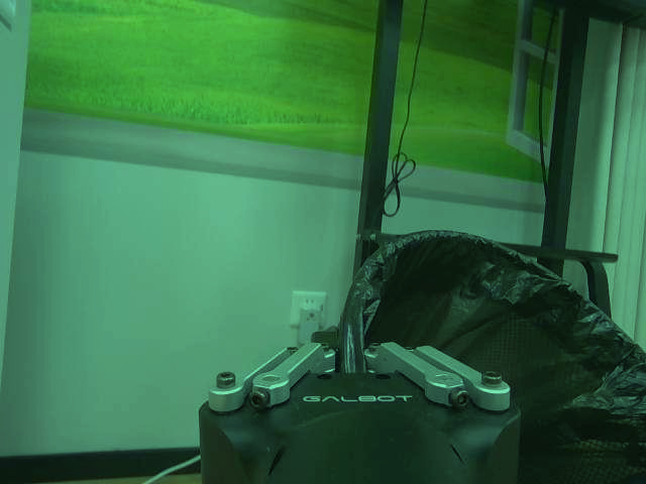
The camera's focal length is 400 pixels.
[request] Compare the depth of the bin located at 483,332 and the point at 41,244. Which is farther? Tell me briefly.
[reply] The point at 41,244, by depth.
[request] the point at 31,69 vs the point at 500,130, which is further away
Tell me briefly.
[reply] The point at 500,130 is farther.
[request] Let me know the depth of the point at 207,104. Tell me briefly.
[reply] I'd say 879 mm.
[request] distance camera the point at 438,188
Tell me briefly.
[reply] Depth: 1036 mm.
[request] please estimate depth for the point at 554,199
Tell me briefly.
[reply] The camera is 999 mm from the point at 554,199.
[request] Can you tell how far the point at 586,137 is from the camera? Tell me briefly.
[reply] Roughly 1042 mm.
